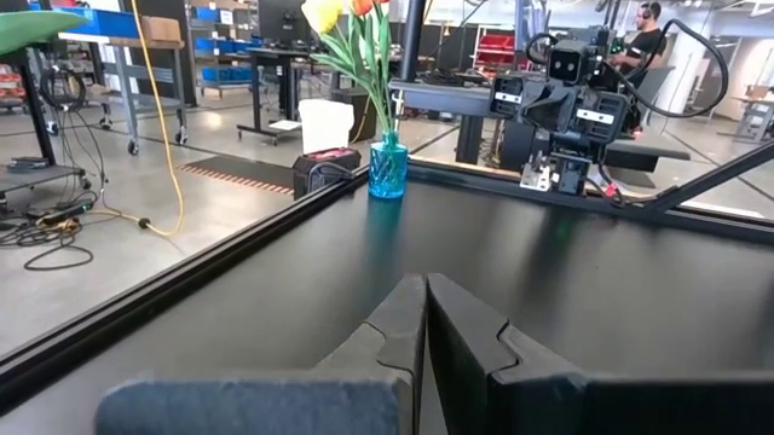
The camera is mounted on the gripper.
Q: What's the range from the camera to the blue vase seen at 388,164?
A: Close to 64.4 cm.
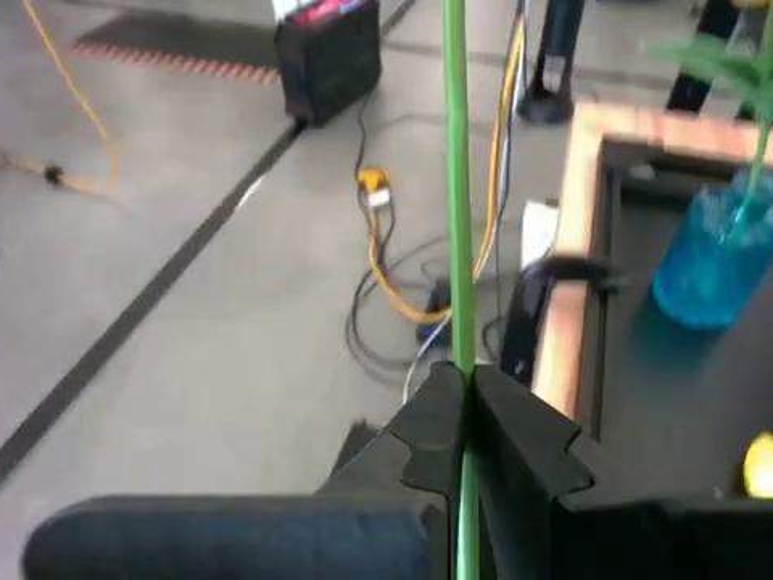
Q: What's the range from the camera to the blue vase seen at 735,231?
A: Close to 33.2 cm.
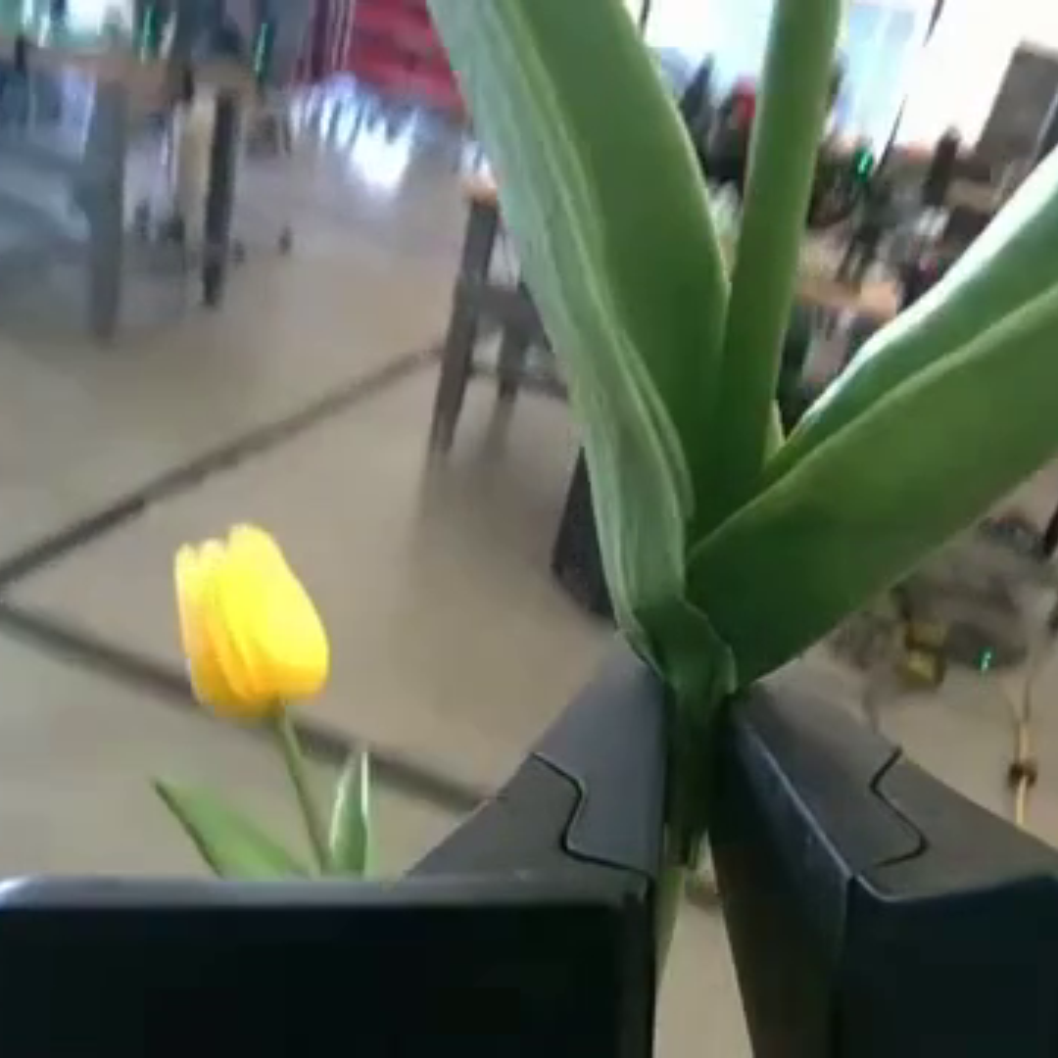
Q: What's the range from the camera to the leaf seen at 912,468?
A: Close to 8.1 cm.
